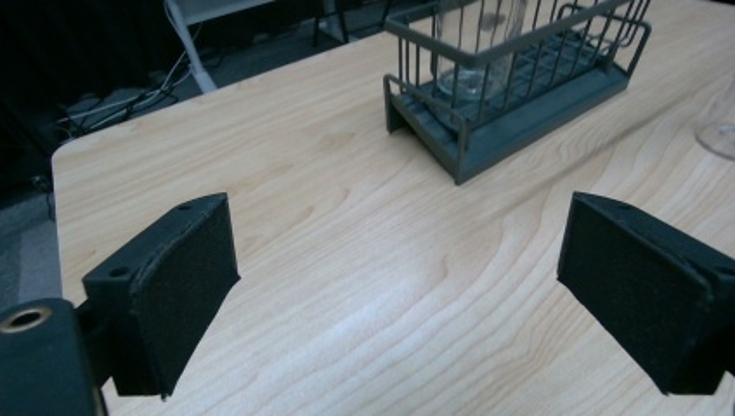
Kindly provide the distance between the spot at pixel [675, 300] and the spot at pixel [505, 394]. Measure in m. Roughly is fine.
0.14
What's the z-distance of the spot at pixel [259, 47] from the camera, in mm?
2070
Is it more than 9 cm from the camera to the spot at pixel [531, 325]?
Yes
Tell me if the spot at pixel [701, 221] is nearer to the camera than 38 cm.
Yes
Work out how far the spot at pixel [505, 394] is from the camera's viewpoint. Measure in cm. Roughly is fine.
19
